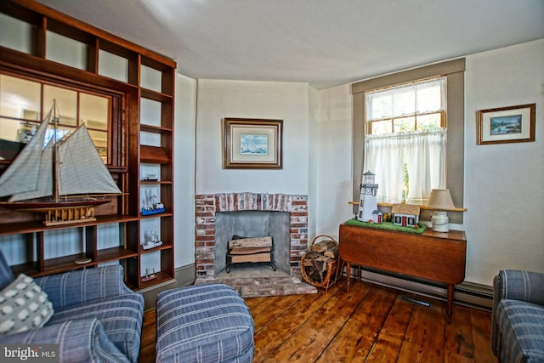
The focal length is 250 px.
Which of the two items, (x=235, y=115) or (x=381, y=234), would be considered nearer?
(x=381, y=234)

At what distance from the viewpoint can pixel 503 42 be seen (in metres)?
2.08

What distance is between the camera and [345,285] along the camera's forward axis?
2738 millimetres

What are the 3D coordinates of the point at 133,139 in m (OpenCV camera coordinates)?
(-1.23, -0.37, 2.19)

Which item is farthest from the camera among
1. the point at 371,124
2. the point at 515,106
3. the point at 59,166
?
the point at 371,124

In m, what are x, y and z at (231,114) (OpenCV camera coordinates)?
(-0.45, -0.76, 2.77)

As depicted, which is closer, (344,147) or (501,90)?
(501,90)

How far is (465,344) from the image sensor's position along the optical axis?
1.75 m

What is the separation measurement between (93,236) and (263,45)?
209 cm

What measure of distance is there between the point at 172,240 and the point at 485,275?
2.95 metres

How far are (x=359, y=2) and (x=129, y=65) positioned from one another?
1967mm

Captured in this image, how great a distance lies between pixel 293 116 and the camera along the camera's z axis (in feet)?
9.38

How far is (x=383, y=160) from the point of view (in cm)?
272

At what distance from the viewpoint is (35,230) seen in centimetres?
161

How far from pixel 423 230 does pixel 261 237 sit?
1.70 metres

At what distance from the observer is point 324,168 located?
124 inches

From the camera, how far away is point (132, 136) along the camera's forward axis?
2.21 meters

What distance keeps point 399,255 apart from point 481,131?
136cm

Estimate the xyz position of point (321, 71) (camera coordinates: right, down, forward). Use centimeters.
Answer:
(53, -116, 261)

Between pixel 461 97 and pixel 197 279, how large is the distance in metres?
3.23

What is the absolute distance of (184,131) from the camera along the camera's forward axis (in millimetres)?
2703

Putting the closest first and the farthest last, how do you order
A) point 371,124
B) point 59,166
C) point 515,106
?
point 59,166, point 515,106, point 371,124

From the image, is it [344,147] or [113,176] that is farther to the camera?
[344,147]
